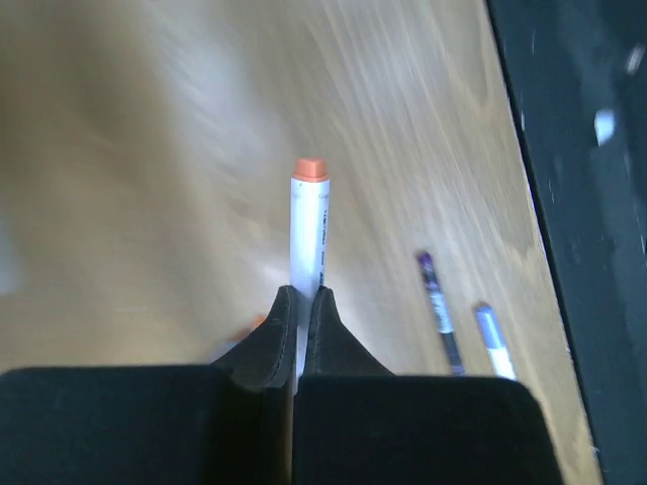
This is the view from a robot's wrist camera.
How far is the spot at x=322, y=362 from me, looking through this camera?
About 0.080 meters
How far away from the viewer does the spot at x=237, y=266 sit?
About 0.277 meters
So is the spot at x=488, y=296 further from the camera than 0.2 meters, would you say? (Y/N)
Y
